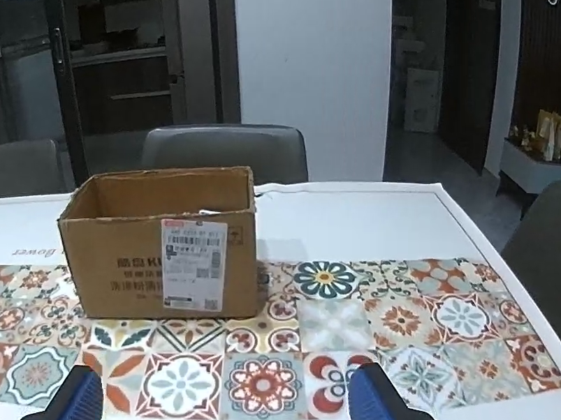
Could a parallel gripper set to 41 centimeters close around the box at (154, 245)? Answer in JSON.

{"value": true}

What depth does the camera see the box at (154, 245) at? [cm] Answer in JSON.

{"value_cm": 48.6}

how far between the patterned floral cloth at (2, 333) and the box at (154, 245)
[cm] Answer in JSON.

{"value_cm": 26.5}

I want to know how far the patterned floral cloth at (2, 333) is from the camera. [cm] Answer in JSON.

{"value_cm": 54.0}

